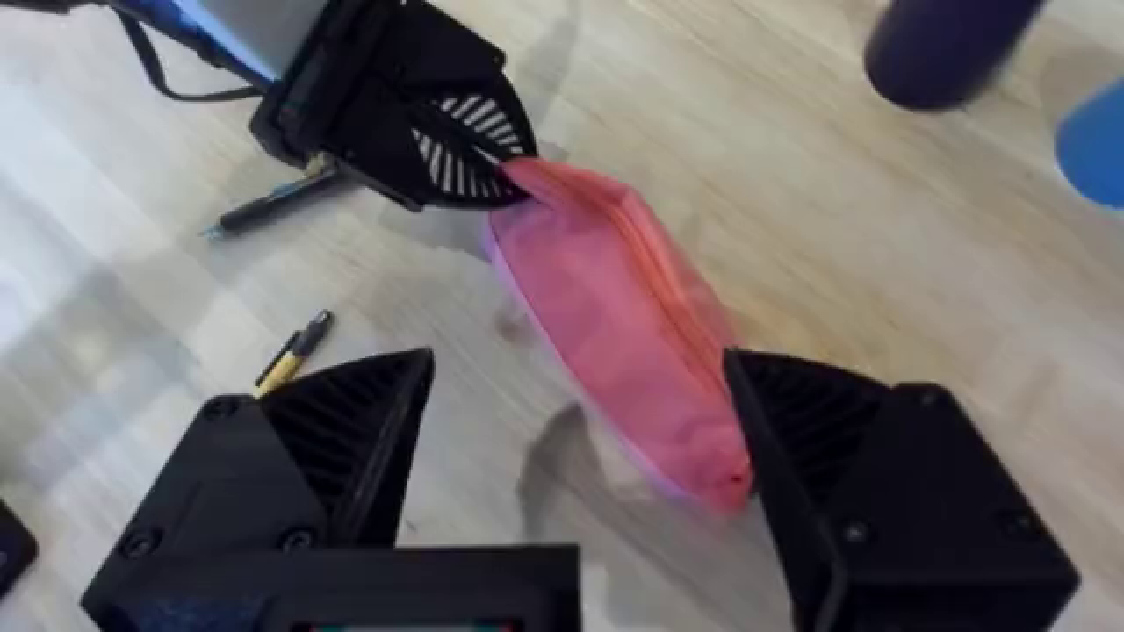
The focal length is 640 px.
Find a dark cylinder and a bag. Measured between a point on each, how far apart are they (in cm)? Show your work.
Dark cylinder: pixel (942, 41), depth ≈ 34.2 cm
Bag: pixel (622, 306), depth ≈ 32.0 cm
Offset across the image ≈ 22.3 cm
Depth offset = 34.2 - 32.0 = 2.2 cm
Distance = √(offset across the image² + depth offset²) = √(22.3² + 2.2²) = 22.4 cm
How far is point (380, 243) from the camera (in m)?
0.422
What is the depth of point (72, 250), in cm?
45.1
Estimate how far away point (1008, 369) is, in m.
0.355
